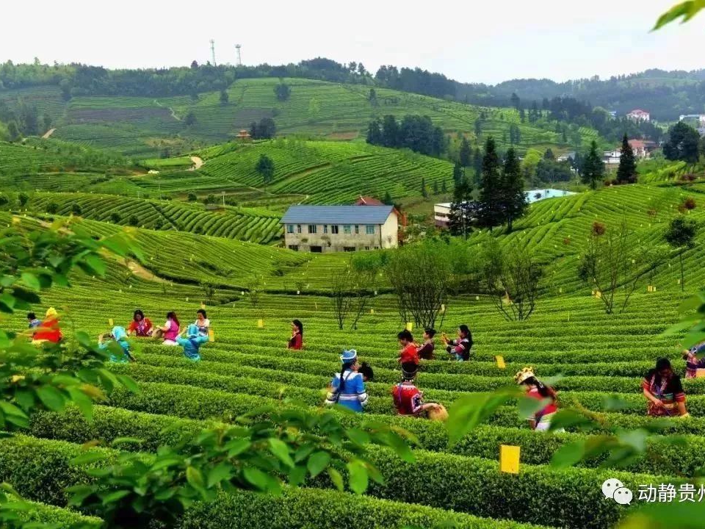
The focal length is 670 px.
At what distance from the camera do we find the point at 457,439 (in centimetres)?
214

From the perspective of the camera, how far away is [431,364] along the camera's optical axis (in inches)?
578

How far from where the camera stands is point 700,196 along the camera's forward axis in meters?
52.8

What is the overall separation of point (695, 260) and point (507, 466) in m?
27.8

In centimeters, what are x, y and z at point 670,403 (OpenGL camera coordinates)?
(457, -200, -960)

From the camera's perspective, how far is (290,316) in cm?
3541

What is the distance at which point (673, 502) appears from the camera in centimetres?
124

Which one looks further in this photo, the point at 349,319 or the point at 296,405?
the point at 349,319

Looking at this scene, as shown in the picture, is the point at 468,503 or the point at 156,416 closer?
the point at 468,503

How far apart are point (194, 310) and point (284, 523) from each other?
28.7 meters

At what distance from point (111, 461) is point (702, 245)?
3228 centimetres

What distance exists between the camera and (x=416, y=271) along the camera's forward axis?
82.4 ft

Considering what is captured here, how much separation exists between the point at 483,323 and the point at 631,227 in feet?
89.3

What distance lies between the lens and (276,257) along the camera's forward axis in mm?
64375

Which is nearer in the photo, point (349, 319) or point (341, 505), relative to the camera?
point (341, 505)

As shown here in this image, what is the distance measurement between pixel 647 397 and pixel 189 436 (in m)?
8.07

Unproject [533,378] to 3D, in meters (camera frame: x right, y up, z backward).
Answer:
(2.38, -1.50, -8.78)

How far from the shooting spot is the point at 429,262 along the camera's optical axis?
26325mm

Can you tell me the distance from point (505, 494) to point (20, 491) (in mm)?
6416

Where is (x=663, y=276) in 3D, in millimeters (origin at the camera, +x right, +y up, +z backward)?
(14897, -582, -32055)

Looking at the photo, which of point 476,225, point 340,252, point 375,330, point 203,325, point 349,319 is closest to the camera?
point 203,325

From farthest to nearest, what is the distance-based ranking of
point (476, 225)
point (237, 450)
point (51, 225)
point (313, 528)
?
point (476, 225) → point (313, 528) → point (51, 225) → point (237, 450)

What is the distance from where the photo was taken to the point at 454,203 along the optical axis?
6628cm
